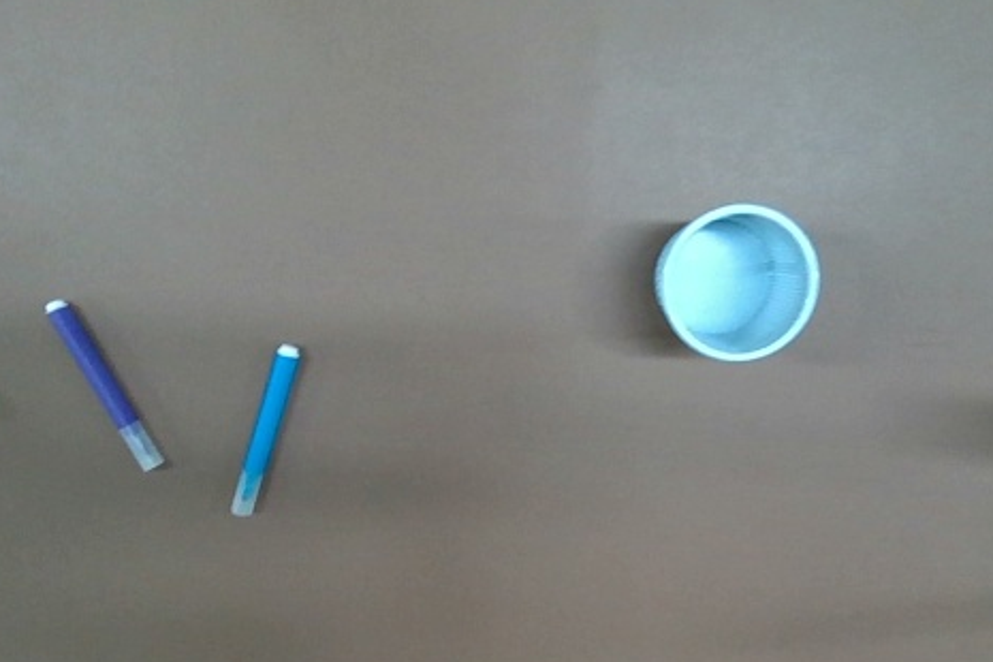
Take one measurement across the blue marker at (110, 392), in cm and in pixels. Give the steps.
Physical size ≈ 13.3 cm
Endpoints: (54, 301), (156, 467)
Size in pixels = sqrt((156 - 54)^2 + (467 - 301)^2) = 195 px
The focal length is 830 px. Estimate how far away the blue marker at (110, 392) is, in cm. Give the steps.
Depth = focal length * physical size / size in pixels = 830 * 13.3 / 195 = 56.6 cm
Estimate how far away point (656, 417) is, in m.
0.599
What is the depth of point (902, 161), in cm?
55.0
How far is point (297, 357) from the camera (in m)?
0.580
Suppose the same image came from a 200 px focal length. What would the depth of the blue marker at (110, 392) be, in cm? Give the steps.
Depth = focal length * physical size / size in pixels = 200 * 13.3 / 195 = 13.6 cm
